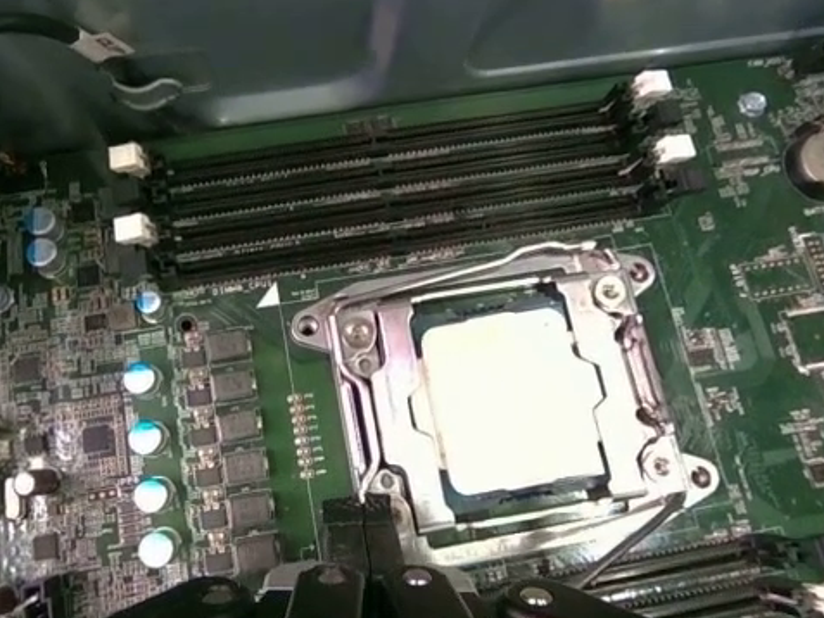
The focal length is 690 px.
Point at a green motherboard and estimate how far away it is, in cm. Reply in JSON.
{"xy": [237, 397], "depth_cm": 17.4}
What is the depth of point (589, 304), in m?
0.18
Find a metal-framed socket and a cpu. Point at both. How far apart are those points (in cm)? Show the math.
Metal-framed socket: at (365, 361), depth: about 18.0 cm
Cpu: at (517, 401), depth: about 17.3 cm
Difference in the image plane: about 3.9 cm
Depth difference = 18.0 - 17.3 = 0.7 cm
Distance = sqrt(difference in the image plane^2 + depth difference^2) = sqrt(3.9^2 + 0.7^2) = 4.0 cm
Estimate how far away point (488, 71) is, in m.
0.20
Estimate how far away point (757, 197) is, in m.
0.20
